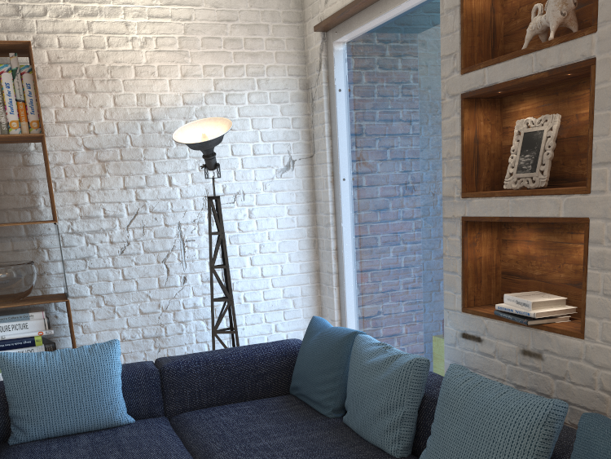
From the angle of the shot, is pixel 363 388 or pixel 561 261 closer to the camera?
pixel 561 261

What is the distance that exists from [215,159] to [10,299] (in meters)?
1.33

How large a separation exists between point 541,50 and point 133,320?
9.26 ft

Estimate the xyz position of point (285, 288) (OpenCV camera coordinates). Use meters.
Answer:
(-0.13, 0.38, 4.63)

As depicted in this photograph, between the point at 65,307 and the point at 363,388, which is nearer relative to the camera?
the point at 363,388

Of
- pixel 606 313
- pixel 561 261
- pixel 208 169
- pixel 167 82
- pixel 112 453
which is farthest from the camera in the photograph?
pixel 167 82

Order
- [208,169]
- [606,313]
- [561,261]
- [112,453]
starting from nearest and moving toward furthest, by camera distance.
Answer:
[606,313] → [561,261] → [112,453] → [208,169]

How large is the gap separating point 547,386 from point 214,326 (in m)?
2.23

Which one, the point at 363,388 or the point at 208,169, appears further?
the point at 208,169

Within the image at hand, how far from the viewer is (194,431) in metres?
3.03

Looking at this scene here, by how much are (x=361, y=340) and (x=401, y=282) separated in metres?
0.95

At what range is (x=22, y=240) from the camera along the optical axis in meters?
4.06

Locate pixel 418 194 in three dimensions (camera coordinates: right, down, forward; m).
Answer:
(0.56, -0.17, 3.65)

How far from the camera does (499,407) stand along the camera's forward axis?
6.50ft

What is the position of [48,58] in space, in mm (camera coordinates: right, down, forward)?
(-1385, -896, 4120)

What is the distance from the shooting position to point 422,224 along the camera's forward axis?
11.9ft

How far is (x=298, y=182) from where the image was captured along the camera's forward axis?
4647 mm

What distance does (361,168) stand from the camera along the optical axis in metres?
4.25

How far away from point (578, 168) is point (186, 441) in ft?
6.15

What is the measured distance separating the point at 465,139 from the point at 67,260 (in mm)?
2445

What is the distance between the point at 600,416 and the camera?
1.71 meters

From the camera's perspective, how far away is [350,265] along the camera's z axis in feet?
14.6

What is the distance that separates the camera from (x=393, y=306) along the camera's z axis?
13.0 feet
